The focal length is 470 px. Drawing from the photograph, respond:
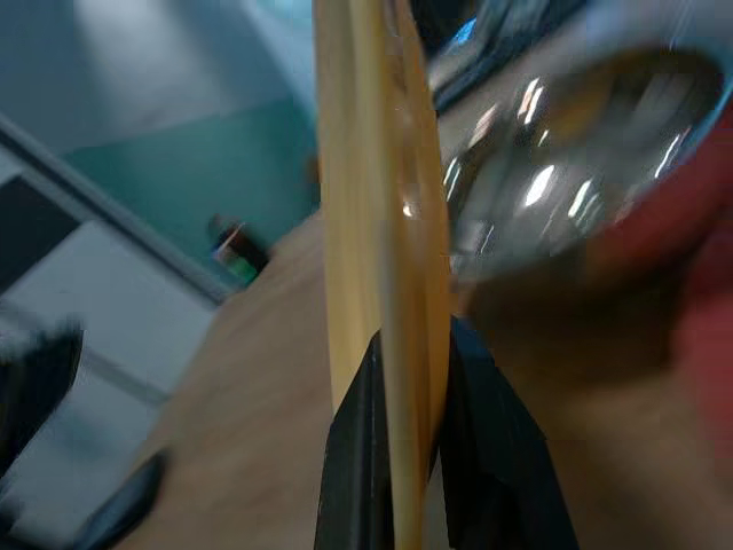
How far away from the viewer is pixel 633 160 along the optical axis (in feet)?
0.723

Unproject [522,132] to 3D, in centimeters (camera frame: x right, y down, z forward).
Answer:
(9.6, -8.3, 28.3)

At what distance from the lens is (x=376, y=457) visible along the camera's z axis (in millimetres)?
67

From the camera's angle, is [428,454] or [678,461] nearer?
[428,454]

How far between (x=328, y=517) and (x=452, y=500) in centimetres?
1.9

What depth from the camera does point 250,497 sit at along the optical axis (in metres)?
0.333

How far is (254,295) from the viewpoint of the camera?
2.430 feet

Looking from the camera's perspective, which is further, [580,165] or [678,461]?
[580,165]

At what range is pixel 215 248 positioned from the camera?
0.779 meters

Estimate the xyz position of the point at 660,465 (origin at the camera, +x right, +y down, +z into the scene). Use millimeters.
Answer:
(102, 68, 161)

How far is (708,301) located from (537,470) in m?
0.155

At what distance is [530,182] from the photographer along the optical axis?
268mm

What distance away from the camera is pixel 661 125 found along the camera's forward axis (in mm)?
215

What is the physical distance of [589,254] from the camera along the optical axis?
17.2 cm

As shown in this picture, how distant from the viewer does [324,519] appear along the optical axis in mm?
63

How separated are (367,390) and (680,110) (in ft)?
0.693

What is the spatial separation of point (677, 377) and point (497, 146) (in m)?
0.169

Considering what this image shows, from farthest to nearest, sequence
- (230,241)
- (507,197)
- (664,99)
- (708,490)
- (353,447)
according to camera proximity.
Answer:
(230,241)
(507,197)
(664,99)
(708,490)
(353,447)

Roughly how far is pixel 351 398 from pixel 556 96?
0.833ft

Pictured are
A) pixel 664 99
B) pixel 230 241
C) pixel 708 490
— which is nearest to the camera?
pixel 708 490

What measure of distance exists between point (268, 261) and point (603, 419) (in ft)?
2.241

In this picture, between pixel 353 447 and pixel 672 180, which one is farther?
pixel 672 180

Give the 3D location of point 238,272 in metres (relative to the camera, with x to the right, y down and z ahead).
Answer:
(-0.212, 0.006, 0.780)
